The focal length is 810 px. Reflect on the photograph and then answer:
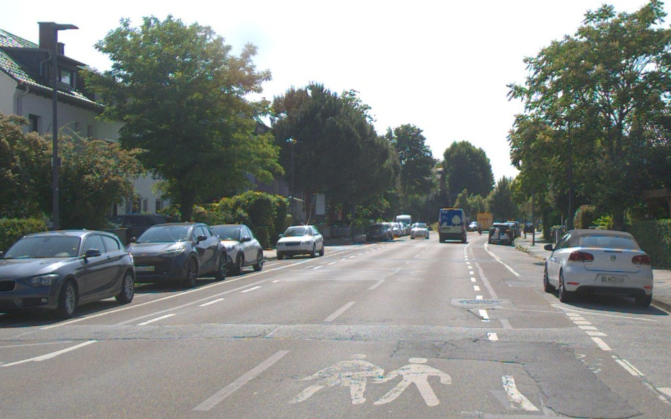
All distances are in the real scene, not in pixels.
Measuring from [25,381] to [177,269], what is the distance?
11530mm

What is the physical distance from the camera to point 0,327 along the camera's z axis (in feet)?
41.1

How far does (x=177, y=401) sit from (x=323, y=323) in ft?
17.2

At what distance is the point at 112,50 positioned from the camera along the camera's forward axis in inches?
1439

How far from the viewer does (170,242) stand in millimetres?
20303

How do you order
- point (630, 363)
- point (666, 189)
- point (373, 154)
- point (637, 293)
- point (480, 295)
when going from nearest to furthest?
point (630, 363) < point (637, 293) < point (480, 295) < point (666, 189) < point (373, 154)

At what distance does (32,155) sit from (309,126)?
40701 millimetres

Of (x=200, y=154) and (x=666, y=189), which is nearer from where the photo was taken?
(x=666, y=189)

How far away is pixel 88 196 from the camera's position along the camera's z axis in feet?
88.1

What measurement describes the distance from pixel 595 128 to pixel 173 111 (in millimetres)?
17588

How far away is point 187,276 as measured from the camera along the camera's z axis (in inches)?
782

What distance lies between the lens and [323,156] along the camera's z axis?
239 feet

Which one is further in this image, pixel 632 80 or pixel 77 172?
pixel 632 80

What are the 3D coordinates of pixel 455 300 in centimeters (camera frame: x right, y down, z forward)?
(236, 170, 1573)

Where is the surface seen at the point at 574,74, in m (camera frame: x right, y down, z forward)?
(9.89, -5.36, 32.77)

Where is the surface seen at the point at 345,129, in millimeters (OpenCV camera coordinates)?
(883, -6311, 66639)

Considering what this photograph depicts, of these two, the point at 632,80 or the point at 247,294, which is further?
the point at 632,80

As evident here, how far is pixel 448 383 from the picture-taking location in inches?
286

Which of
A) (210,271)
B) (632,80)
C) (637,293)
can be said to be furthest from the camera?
(632,80)

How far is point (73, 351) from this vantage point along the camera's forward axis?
10007mm

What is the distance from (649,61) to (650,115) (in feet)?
9.37

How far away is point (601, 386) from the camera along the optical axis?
287 inches

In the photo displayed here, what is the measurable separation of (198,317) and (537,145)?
23.1m
